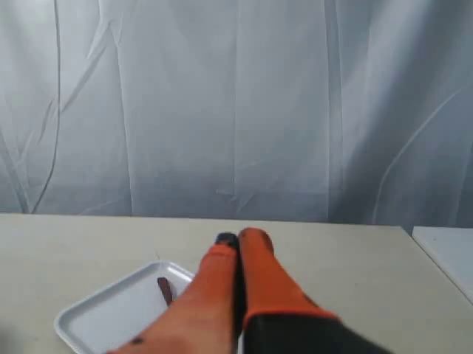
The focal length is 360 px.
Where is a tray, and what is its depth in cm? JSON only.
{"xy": [111, 314], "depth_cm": 49.5}
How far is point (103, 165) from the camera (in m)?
0.86
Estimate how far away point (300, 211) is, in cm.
89.3
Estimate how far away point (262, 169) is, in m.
0.86
